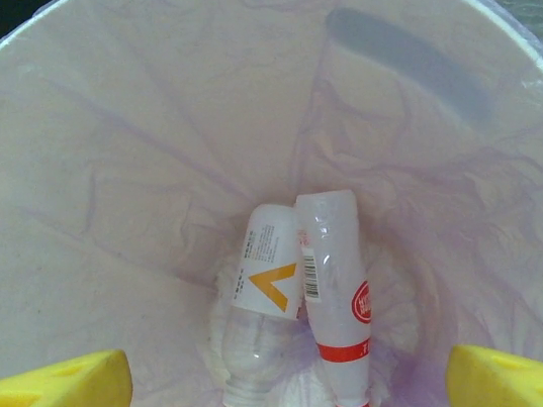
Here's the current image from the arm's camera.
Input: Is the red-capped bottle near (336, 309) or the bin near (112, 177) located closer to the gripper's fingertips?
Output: bin
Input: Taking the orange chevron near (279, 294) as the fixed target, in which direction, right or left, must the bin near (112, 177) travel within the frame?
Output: right
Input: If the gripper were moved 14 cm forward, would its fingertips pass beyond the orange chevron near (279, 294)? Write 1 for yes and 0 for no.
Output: 0
